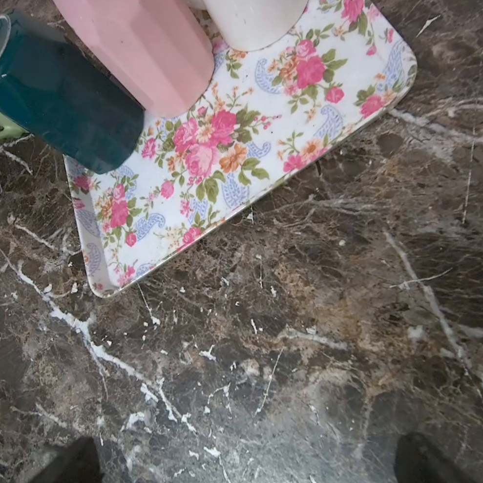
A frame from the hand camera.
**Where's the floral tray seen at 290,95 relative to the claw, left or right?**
Right, no doubt.

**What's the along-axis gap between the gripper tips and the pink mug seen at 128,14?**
Approx. 21.1 cm.

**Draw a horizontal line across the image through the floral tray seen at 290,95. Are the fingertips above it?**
No.

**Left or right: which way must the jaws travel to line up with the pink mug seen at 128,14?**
My answer: left.

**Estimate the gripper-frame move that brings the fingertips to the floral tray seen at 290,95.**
Go 3.5 cm right, 8.2 cm up and 22.3 cm forward.

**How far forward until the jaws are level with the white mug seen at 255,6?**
23.9 cm more.

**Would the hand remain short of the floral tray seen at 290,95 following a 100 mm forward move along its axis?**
Yes

